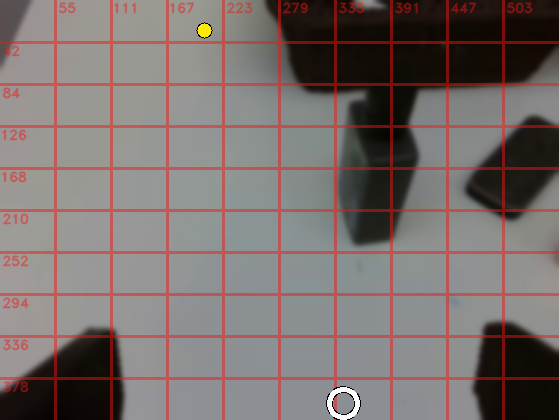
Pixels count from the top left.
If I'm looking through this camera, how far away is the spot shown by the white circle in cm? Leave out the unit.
34.4
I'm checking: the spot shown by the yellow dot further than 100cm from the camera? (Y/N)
N
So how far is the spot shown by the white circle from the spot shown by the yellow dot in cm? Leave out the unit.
40.8
